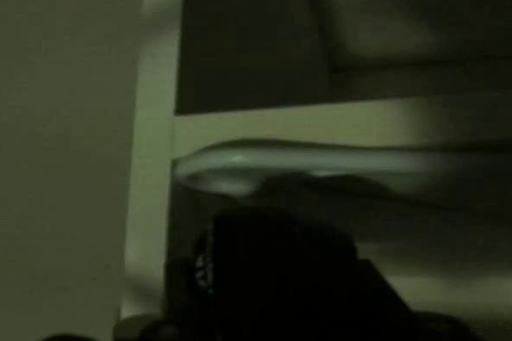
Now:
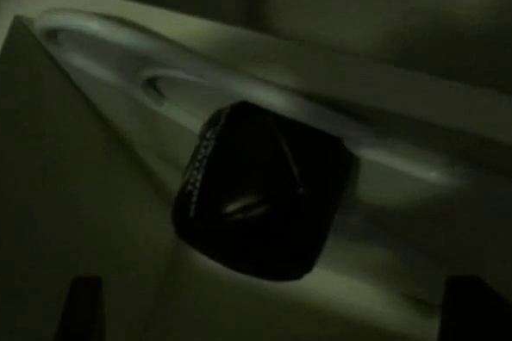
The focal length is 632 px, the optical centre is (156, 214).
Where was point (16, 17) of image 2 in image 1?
[174, 164]
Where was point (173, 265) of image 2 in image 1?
hidden
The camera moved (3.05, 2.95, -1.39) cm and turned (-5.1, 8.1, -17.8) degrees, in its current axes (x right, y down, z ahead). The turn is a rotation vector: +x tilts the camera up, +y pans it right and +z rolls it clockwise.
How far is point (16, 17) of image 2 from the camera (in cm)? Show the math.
Same point in image 1: (174, 164)
Lens distortion: small
With the camera's turn undone = (174, 164) rotated by (5.1, -8.1, 17.8) degrees = (109, 101)
Parallax in x = 109 - 16 = 93 px
Pixels from centre = 109 - 156 = -47 px
Depth = (focal length · move right - pixels from centre · move ahead) / parallax = (632 · 3.05 - (-47) · (-1.39)) / 93 = (1927.6 - 65.33) / 93 = 1862.27 / 93 = 20.0 cm
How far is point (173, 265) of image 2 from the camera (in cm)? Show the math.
Same point in image 1: hidden, so can't triangulate
Depth ≈ 57.3 cm
